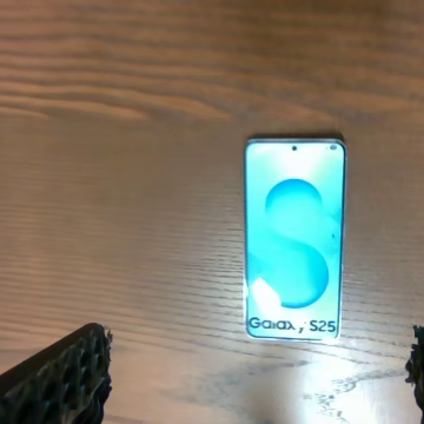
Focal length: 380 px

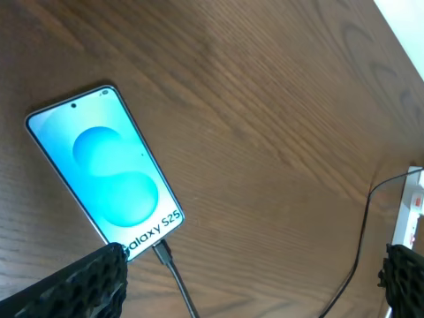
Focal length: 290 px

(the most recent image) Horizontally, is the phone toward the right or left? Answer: left
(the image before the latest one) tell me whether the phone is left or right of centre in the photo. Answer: right
